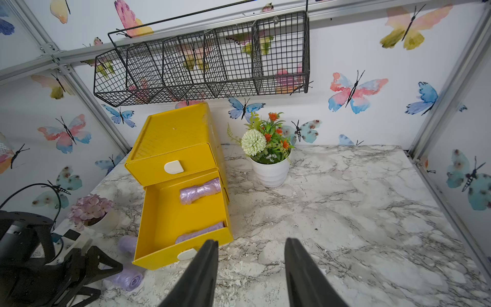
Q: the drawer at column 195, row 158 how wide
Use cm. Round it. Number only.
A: 6
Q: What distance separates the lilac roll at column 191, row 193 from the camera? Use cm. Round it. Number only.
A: 43
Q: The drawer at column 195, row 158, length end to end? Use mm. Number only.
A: 183
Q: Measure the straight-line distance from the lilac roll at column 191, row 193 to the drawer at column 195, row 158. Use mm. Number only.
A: 90
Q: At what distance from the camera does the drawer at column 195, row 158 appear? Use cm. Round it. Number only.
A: 39
